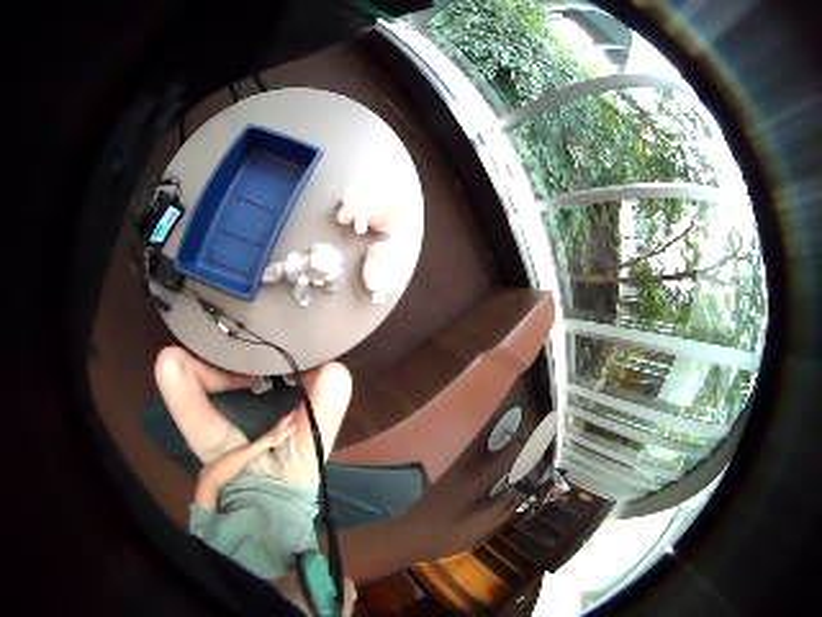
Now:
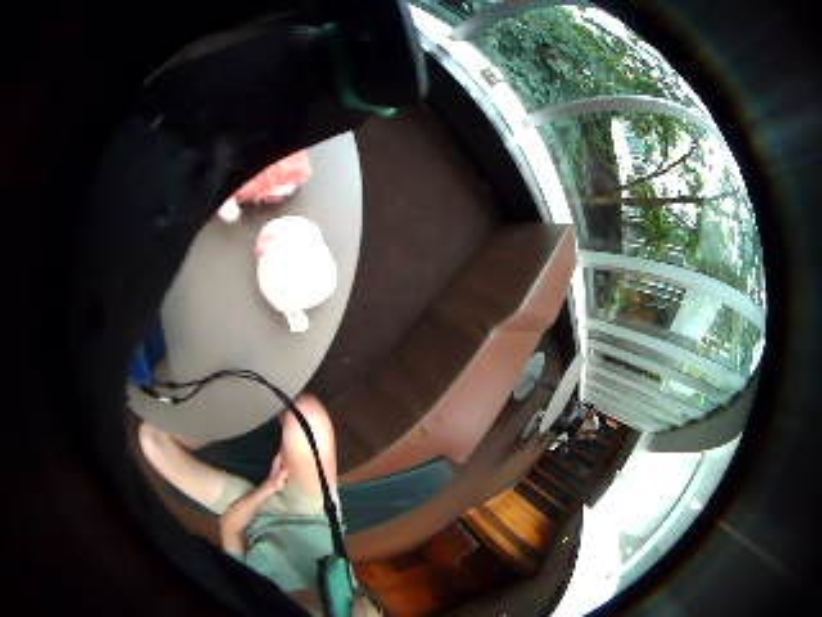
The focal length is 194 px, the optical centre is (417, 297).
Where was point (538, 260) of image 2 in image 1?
[521, 311]
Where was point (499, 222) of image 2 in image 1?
[498, 284]
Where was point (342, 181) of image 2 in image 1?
[412, 234]
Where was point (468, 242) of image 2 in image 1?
[470, 295]
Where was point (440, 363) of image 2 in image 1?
[434, 376]
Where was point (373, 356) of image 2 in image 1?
[377, 366]
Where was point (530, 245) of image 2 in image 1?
[517, 303]
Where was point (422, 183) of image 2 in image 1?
[444, 243]
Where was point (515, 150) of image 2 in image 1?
[516, 228]
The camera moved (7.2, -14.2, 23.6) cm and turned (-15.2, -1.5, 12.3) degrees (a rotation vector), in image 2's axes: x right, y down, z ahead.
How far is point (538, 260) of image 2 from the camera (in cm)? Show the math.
Match in image 1: (521, 311)
Lens distortion: too large to triangulate
Depth by eye ≈ 73.9 cm
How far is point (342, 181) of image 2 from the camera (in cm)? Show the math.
Match in image 1: (412, 234)
Lens distortion: too large to triangulate
Depth by eye ≈ 29.6 cm
